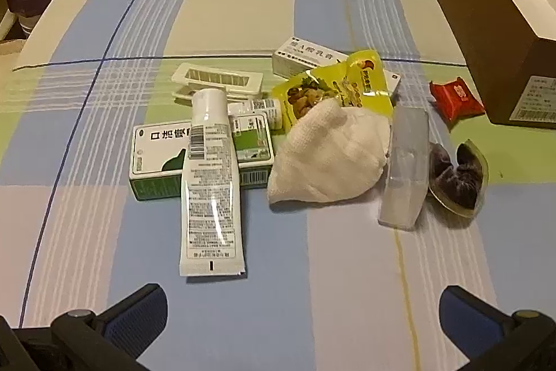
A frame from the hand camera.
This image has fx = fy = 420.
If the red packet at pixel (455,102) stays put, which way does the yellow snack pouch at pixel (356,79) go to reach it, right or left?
right
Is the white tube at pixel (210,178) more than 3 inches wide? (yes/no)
No
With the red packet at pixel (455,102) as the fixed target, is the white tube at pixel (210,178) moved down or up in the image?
up
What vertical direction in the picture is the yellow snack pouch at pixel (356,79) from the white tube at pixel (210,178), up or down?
up
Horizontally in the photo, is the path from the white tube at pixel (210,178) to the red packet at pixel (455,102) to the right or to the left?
right
